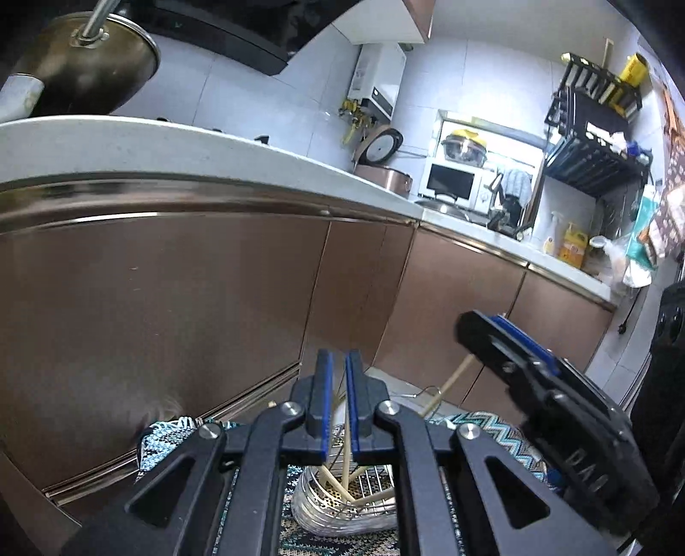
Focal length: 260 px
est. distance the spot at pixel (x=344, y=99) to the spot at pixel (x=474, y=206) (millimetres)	890
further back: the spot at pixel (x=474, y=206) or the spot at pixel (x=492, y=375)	spot at pixel (x=474, y=206)
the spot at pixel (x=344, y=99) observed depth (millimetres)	1107
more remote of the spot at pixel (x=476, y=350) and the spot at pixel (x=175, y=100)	spot at pixel (x=175, y=100)
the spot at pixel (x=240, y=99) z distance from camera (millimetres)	685
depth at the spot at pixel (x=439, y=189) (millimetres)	1335
